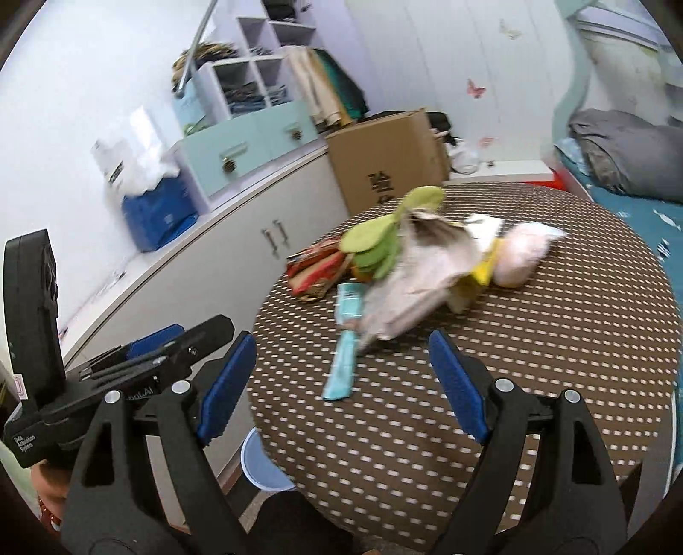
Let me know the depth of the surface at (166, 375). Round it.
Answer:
~3in
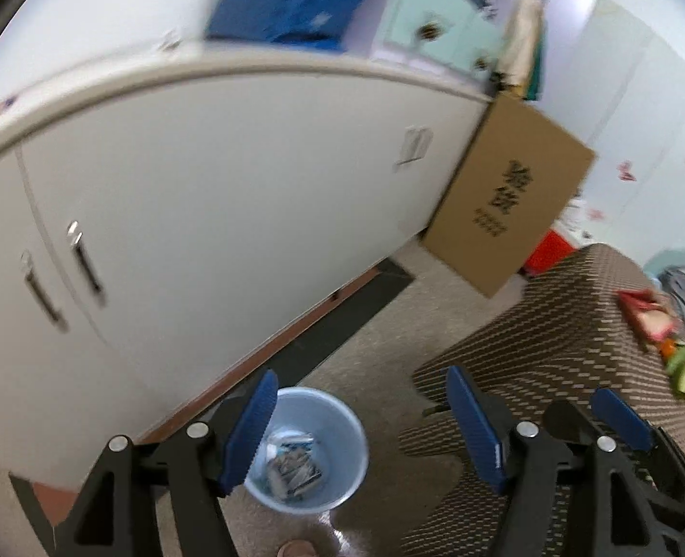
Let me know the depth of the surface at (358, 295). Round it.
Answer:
~43in
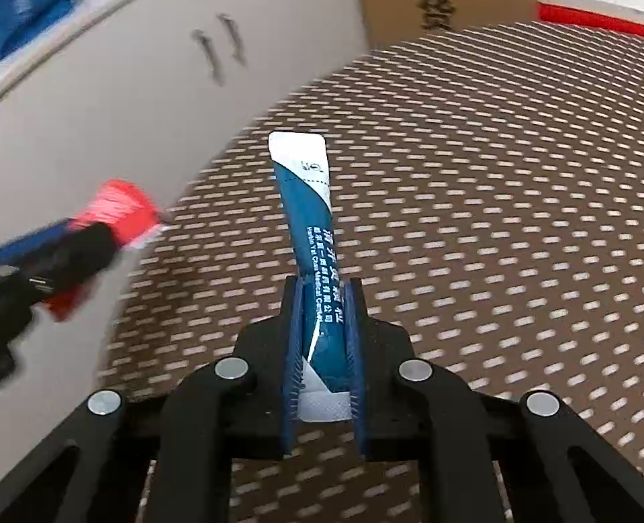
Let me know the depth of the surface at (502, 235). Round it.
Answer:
~8in
